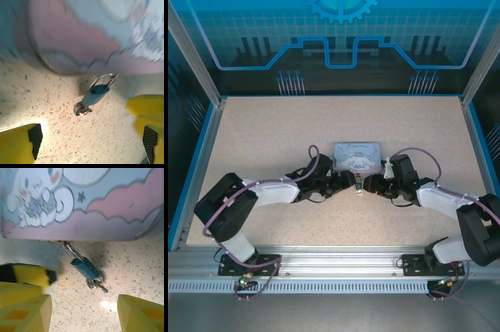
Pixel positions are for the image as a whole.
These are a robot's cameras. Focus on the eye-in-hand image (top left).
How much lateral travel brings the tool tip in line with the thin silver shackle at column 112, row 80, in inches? 1.1 inches right
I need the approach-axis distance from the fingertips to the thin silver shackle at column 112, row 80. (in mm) 103 millimeters
